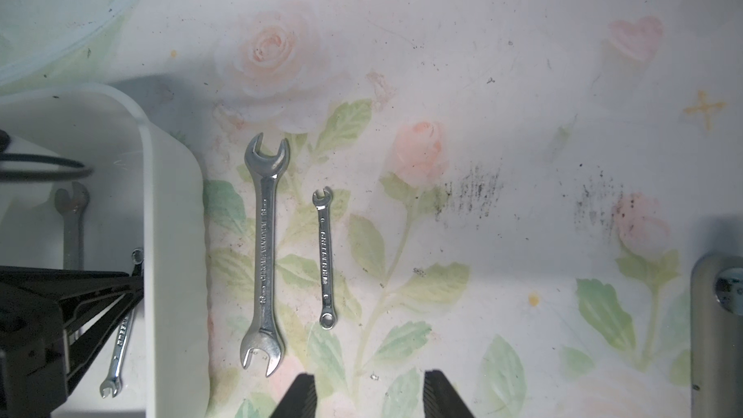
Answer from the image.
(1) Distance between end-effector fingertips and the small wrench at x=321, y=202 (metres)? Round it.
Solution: 0.14 metres
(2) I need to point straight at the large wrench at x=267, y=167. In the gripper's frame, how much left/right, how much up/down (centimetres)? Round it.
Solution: 8 centimetres left; 3 centimetres up
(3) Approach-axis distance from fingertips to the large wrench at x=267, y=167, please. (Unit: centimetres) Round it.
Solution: 15 centimetres
